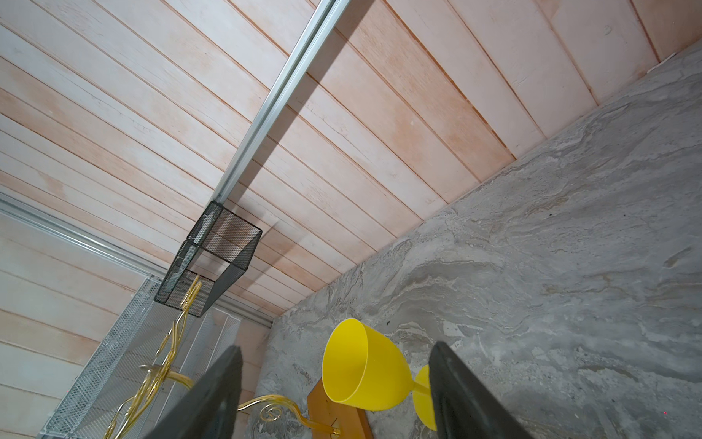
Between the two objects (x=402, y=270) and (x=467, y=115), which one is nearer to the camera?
(x=467, y=115)

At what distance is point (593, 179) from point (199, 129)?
653 mm

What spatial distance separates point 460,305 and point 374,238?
27.7cm

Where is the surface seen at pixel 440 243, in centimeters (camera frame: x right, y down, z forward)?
(16.7, 4.3, 50.1)

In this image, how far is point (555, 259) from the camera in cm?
34.2

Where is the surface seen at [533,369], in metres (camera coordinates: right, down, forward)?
(0.204, 0.157, 0.308)

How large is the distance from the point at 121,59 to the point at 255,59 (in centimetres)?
25.3

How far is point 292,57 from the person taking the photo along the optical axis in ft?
1.20

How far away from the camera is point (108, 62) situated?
422 millimetres

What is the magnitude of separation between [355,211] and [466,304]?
0.960ft

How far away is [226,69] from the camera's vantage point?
1.372ft

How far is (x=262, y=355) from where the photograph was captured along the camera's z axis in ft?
2.91

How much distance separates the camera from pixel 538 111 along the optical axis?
413 mm

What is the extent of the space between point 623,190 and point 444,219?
0.24 meters

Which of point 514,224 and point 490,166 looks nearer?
point 514,224

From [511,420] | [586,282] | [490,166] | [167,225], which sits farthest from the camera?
[167,225]

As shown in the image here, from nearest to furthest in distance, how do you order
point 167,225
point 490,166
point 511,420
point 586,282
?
1. point 511,420
2. point 586,282
3. point 490,166
4. point 167,225

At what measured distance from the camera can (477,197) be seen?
48.4cm

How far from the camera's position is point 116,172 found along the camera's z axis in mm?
581

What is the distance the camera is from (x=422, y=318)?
17.82 inches

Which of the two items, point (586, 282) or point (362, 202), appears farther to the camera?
point (362, 202)

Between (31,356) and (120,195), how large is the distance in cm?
42.3

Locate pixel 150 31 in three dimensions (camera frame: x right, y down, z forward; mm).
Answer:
(-328, -288, 387)
